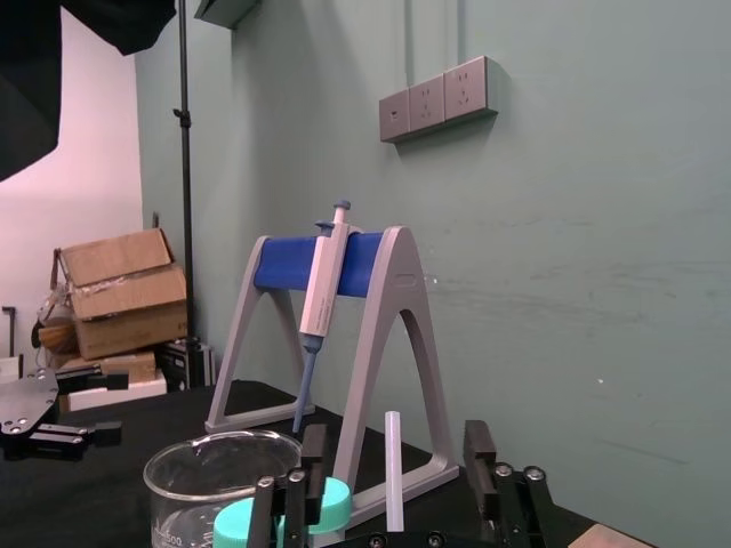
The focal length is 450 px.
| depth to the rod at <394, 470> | 18.9 centimeters. |
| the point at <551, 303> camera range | 70.5 centimeters. |
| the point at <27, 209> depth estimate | 222.0 centimeters. |
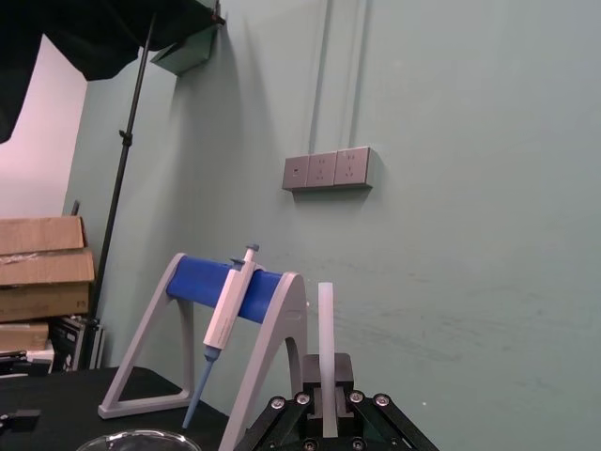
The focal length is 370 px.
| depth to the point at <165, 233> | 144.3 centimeters. |
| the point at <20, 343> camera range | 149.2 centimeters. |
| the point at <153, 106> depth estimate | 169.5 centimeters. |
